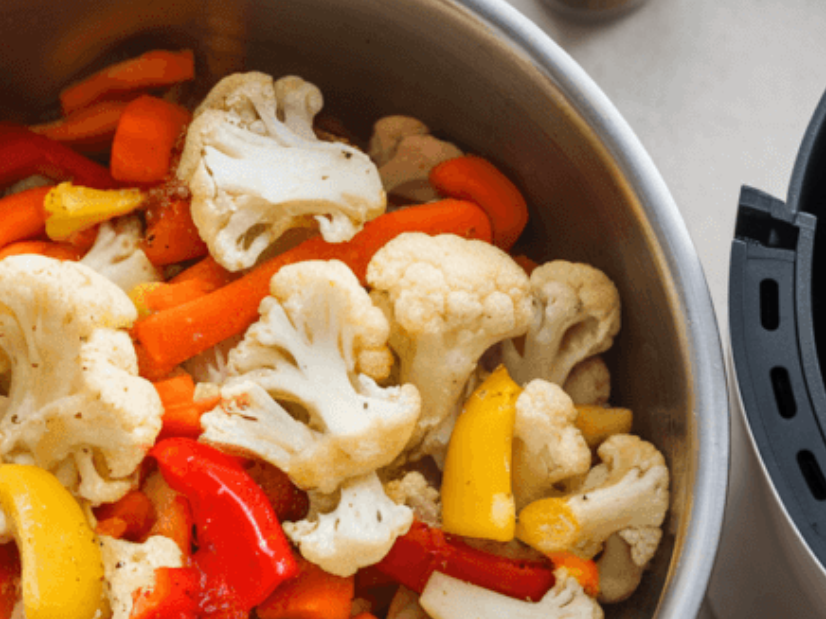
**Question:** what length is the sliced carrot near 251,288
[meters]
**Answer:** Best guess, 0.090 m.

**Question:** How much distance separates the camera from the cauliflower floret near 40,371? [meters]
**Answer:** Approximately 0.414 m.

